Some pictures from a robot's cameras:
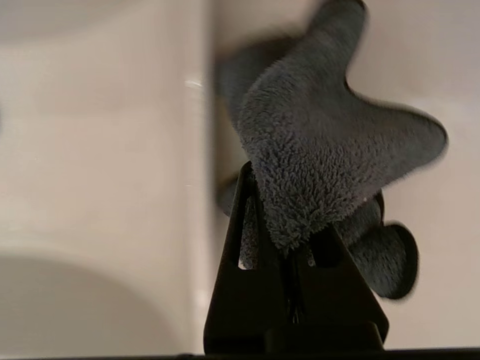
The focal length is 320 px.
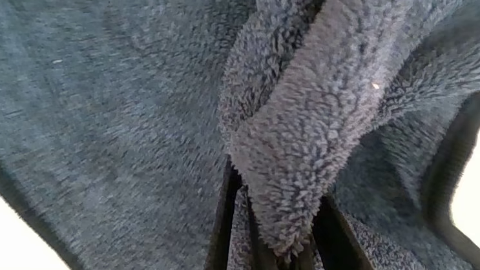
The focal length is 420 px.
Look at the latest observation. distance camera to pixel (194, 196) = 14 cm
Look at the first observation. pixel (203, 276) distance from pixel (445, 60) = 24 cm
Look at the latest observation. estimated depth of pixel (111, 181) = 14 cm
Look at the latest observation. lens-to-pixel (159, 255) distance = 15 cm
